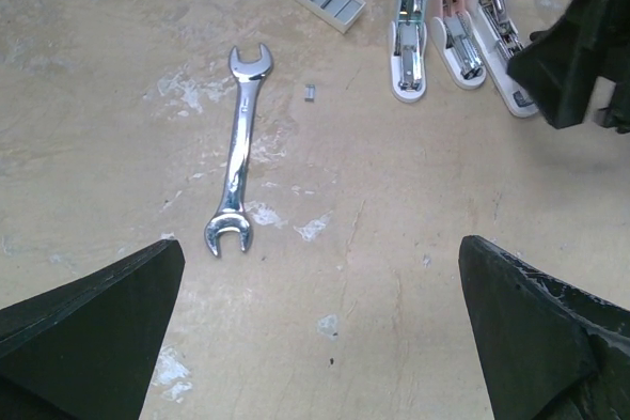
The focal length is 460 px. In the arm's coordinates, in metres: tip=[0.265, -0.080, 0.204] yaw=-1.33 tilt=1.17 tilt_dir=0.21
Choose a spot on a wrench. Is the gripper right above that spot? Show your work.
Wrench: at (249, 72)
Where the gripper would land: (315, 290)
Error right in the picture ≈ -0.056 m
Error up in the picture ≈ 0.168 m
Picture right, in the arm's axes = (cos(yaw), sin(yaw)) = (cos(-1.33), sin(-1.33)) = (0.238, -0.971)
Picture up, in the arm's axes = (-sin(yaw), cos(yaw)) = (0.971, 0.238)
Move = error right * picture right + error up * picture up = -0.056 * (0.238, -0.971) + 0.168 * (0.971, 0.238) = (0.150, 0.094) m
New position = tip + move = (0.265, -0.080) + (0.150, 0.094) = (0.415, 0.014) m
Length of the move = sqrt(0.150^2 + 0.094^2) = 0.177 m
Lined up (within 0.02 m)? 0.177 >= 0.02, so no
